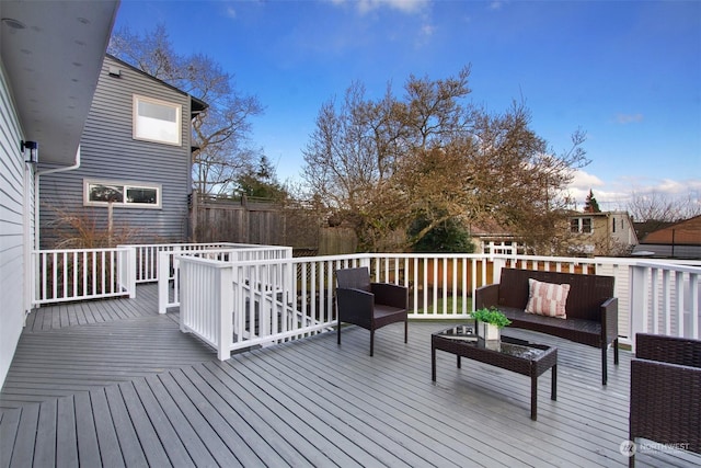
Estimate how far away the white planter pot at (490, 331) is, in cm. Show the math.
Endpoints: (476, 330), (500, 330)
Real size ≈ 18.5 cm
Apparent size = 500 - 476 = 24 px
Focal length ≈ 340 px
Distance from the camera = focal length * real size / apparent size = 340 * 18.5 / 24 = 262.1 cm
